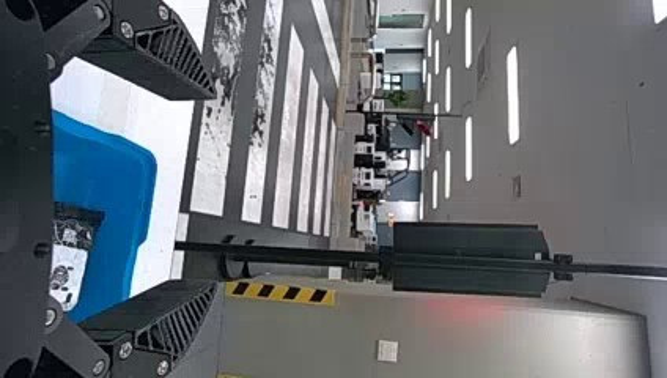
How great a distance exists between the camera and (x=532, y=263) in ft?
4.839

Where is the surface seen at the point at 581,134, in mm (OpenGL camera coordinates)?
(2008, 437, -2796)

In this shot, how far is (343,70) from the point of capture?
268.90 inches

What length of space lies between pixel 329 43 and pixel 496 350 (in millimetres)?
5259

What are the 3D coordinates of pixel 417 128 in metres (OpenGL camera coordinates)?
(1.831, 1.365, -7.873)

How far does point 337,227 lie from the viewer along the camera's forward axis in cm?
678.1

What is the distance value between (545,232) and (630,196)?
1114 millimetres

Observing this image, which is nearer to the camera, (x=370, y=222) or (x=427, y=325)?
(x=427, y=325)

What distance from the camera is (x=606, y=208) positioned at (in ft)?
7.898

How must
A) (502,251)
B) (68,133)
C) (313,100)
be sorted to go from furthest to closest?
(313,100), (502,251), (68,133)

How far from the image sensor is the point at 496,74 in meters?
4.909

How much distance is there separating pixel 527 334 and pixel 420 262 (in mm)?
1031

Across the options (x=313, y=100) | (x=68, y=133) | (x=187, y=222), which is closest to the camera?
(x=68, y=133)

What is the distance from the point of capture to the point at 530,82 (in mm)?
3806

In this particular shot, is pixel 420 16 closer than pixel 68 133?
No

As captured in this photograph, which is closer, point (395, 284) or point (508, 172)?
point (395, 284)

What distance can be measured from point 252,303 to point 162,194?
1.984 metres

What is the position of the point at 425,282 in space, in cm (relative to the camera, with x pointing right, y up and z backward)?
(40.7, -44.4, -159.2)

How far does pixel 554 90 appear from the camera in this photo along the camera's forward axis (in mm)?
3282

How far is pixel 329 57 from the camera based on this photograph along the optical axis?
19.309 ft

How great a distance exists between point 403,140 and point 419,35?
8.085 ft

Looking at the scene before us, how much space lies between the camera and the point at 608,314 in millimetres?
2014

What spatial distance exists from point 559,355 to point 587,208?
1218mm
